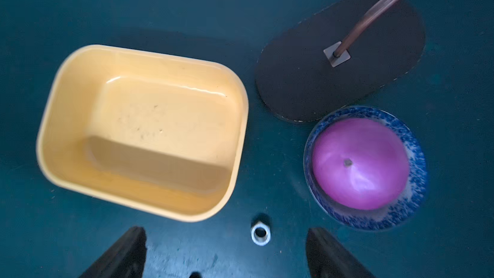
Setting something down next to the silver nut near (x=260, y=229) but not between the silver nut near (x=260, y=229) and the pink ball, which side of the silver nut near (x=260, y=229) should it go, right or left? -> left
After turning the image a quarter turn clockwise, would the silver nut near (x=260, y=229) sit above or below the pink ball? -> above
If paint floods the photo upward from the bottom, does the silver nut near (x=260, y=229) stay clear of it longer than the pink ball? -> no
